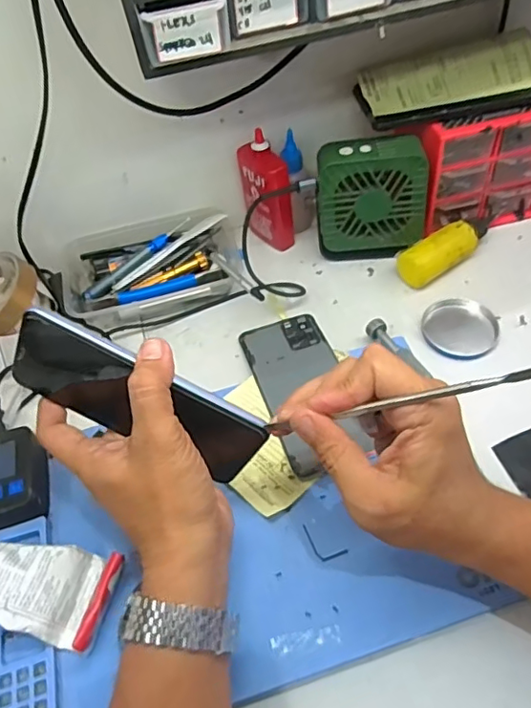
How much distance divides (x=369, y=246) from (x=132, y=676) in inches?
16.13

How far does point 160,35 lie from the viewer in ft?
1.078

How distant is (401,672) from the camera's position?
349mm

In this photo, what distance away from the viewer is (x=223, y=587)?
330 millimetres

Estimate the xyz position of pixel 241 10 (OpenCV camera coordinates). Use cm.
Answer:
(-1.5, -21.3, 34.5)

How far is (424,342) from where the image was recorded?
19.47 inches

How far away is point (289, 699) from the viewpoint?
34.4cm

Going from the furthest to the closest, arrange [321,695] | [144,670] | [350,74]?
[350,74] > [321,695] > [144,670]

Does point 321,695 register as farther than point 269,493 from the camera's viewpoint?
No

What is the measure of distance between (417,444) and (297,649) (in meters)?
0.159

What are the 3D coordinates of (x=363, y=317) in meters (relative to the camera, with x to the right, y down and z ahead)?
(0.090, -0.033, 0.514)

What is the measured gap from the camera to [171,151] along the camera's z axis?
0.530 metres

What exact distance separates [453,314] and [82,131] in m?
0.365

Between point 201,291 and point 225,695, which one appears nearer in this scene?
point 225,695

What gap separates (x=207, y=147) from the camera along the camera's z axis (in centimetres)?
53.5

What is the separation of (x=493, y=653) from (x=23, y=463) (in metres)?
0.342

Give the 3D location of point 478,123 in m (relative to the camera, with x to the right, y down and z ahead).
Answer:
(0.185, -0.199, 0.481)

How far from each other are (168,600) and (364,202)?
370mm

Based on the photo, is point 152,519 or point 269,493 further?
point 269,493

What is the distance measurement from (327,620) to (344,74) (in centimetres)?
46.3

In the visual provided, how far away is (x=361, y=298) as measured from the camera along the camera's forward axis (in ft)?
1.744

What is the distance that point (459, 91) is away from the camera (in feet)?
1.605

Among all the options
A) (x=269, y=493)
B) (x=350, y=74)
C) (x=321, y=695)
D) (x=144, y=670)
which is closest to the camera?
(x=144, y=670)
